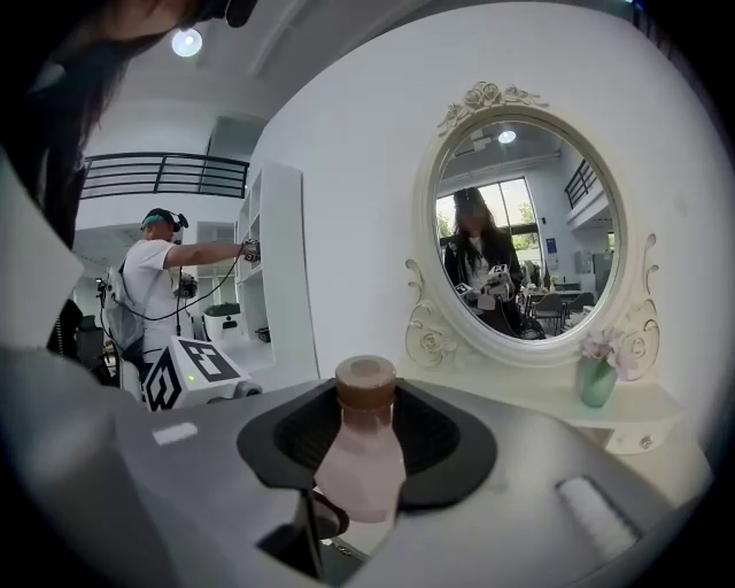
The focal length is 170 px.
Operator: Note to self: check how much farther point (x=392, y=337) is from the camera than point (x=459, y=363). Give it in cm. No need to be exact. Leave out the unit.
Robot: 15
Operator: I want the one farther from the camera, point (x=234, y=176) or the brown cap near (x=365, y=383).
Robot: point (x=234, y=176)
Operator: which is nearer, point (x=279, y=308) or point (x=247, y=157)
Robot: point (x=279, y=308)
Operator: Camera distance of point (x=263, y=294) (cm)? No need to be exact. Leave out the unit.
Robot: 129
